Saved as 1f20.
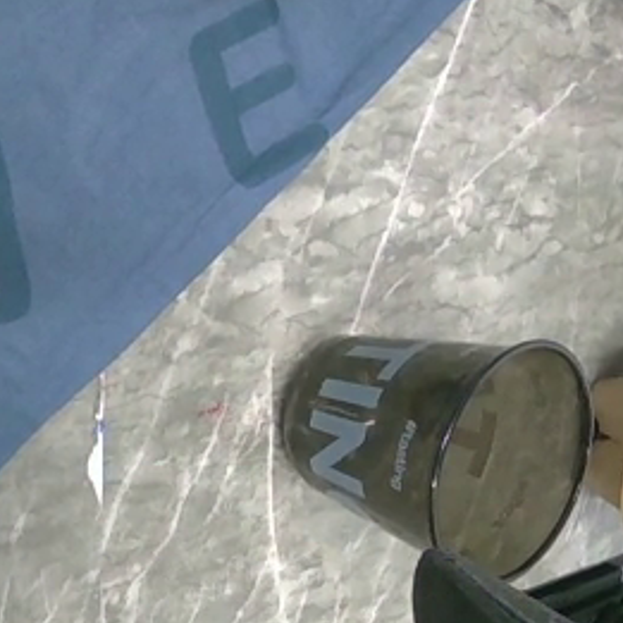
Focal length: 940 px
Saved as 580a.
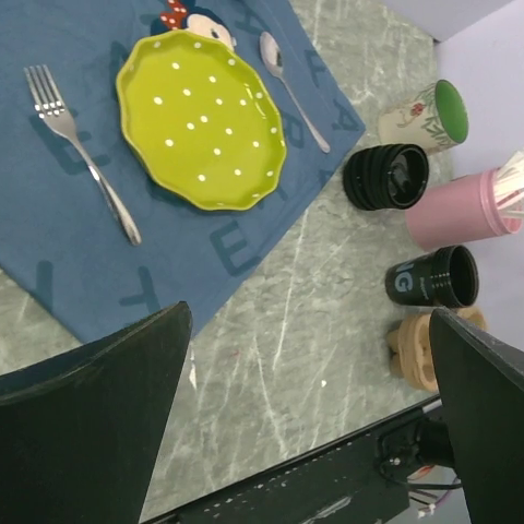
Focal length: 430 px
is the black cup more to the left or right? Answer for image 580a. Right
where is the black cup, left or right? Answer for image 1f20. Right
